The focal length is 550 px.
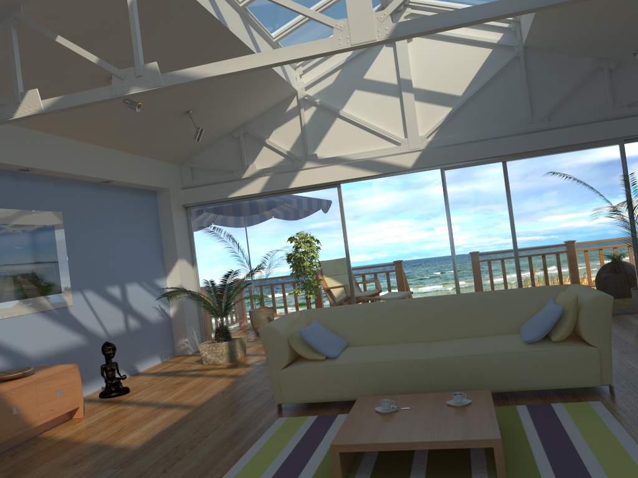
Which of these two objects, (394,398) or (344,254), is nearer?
(394,398)

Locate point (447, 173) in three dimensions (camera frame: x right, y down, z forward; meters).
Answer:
(1.58, -0.80, 6.78)

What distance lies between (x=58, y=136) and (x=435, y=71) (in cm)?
436

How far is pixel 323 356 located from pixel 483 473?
1620 millimetres

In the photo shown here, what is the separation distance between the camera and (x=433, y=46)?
683 cm

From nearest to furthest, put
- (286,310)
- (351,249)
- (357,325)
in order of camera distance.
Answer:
(357,325) → (286,310) → (351,249)

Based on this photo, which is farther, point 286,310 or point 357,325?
point 286,310

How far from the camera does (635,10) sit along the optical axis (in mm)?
4989

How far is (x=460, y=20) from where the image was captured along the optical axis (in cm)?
289

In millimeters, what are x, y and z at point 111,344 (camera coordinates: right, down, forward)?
(-2030, 1032, 5398)

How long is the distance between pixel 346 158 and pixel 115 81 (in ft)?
13.1

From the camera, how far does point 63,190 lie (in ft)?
18.3

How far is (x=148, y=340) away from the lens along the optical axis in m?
6.71

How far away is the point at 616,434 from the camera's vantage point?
113 inches

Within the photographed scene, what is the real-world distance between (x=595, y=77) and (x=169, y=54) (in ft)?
15.7

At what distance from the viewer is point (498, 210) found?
21.8ft

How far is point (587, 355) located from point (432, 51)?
4.52 meters

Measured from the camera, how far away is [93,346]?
5721 mm

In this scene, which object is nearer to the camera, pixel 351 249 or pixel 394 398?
pixel 394 398

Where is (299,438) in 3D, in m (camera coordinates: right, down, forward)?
(-0.12, 1.24, 3.43)

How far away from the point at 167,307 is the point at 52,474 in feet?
12.9

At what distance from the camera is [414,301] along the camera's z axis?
457 cm

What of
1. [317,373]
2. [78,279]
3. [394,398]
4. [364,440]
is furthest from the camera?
[78,279]
